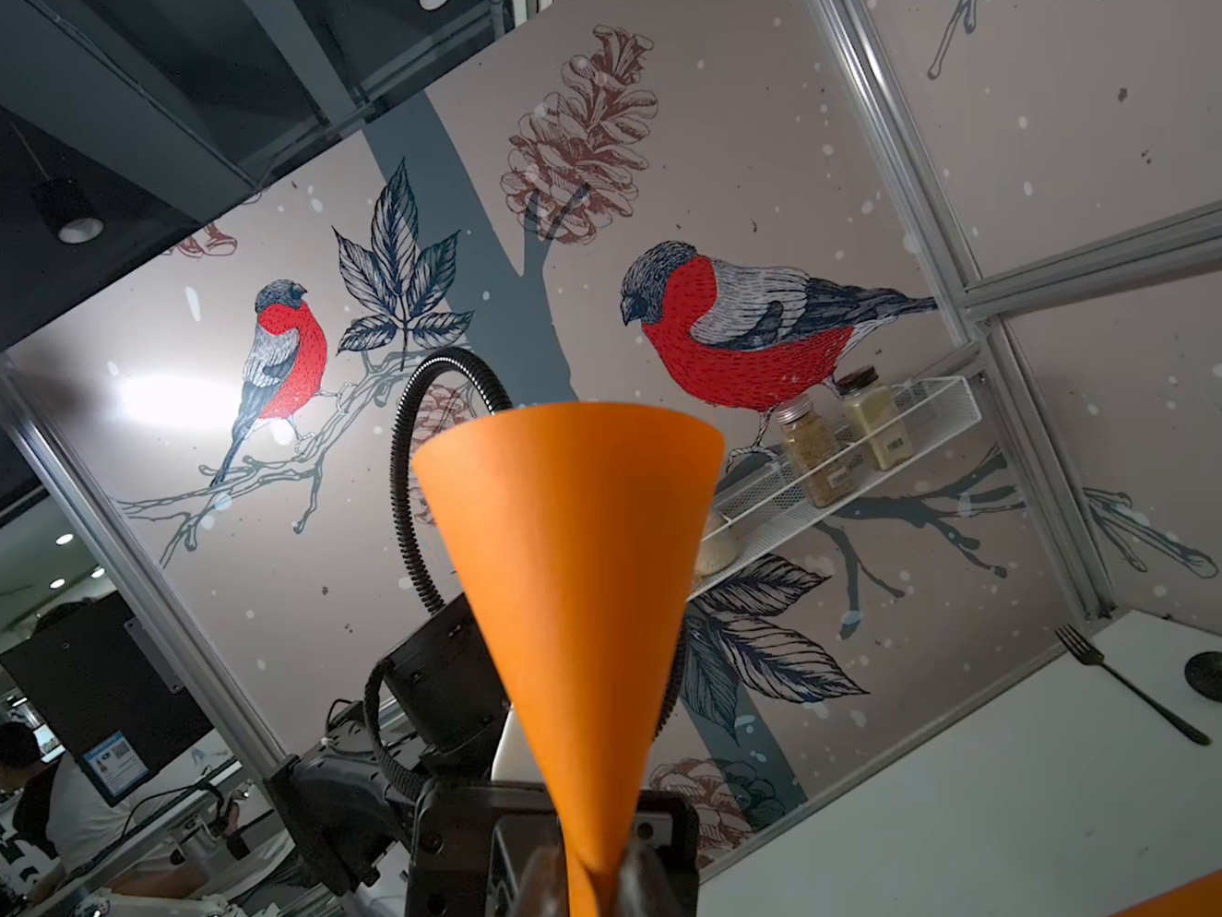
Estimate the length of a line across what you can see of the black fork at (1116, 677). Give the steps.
Physical size: about 20.0 cm
Endpoints: (1057, 629), (1200, 745)
Size in the image = sqrt((1200 - 1057)^2 + (745 - 629)^2) = 184 px
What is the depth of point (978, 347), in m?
0.770
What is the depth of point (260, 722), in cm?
78.7
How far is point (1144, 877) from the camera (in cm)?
51.7
